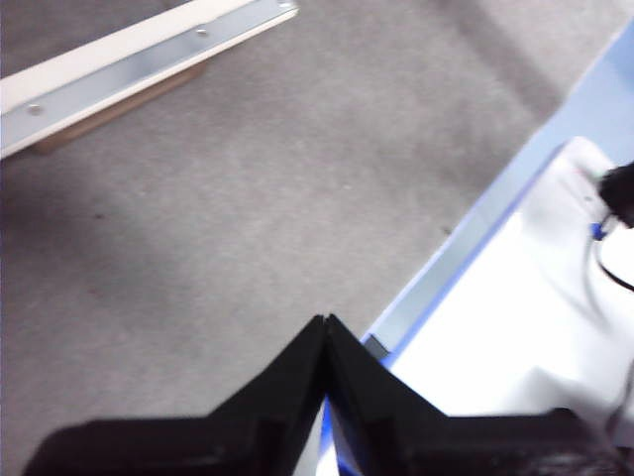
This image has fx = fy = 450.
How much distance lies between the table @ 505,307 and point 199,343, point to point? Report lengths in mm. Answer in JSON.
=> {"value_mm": 265}
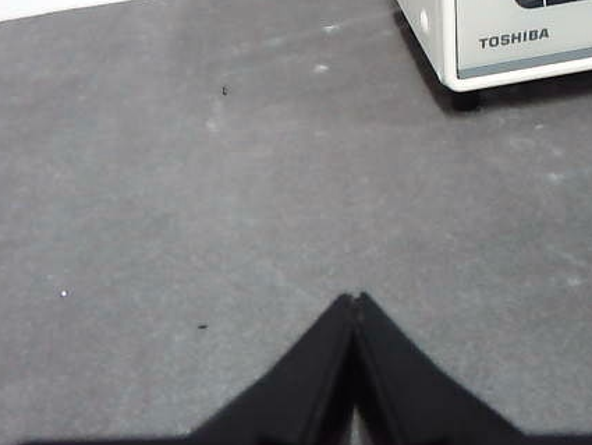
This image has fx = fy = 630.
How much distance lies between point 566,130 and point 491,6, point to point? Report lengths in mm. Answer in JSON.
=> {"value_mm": 86}
